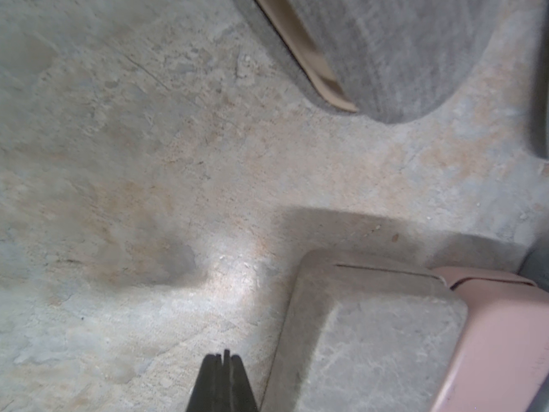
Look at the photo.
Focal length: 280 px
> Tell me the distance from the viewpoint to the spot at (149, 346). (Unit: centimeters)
11.4 centimeters
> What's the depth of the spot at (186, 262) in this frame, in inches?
4.3 inches
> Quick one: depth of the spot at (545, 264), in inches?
6.8 inches
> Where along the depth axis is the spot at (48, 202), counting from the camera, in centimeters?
8.5 centimeters
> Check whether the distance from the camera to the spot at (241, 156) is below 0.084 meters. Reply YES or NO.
NO
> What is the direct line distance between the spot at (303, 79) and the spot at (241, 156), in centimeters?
3.3 centimeters
